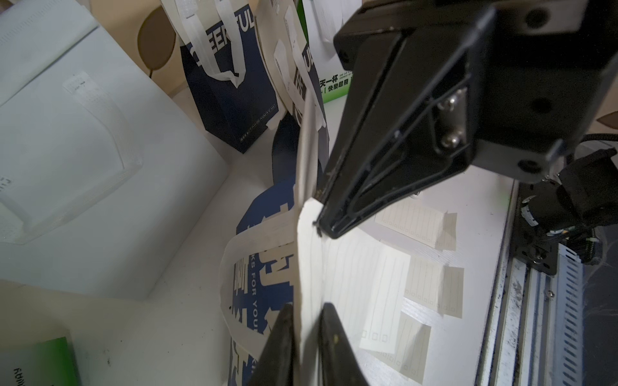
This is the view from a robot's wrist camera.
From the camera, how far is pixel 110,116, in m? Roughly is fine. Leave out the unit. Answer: 0.24
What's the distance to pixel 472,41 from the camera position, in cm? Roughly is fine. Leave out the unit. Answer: 7
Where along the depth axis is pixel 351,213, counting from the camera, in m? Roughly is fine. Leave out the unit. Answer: 0.09
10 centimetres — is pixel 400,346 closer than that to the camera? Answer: no
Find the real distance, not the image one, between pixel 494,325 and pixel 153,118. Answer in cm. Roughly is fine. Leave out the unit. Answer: 55
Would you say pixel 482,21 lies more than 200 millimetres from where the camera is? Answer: no
